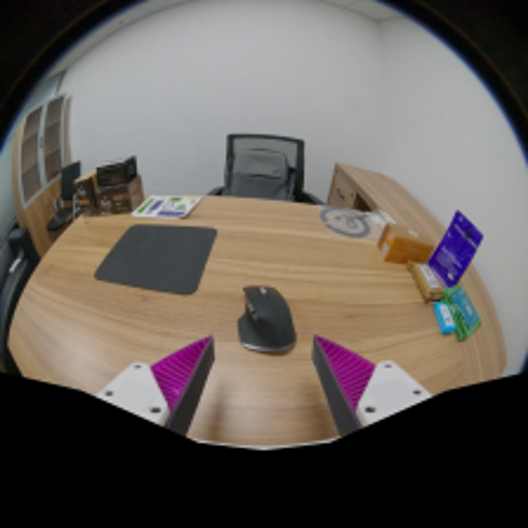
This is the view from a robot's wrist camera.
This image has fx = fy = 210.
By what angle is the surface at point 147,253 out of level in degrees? 0
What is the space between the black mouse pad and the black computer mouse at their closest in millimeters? 87
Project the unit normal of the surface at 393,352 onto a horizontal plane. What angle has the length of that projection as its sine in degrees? 0
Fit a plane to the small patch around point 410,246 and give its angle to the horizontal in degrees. 85
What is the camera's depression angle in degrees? 42
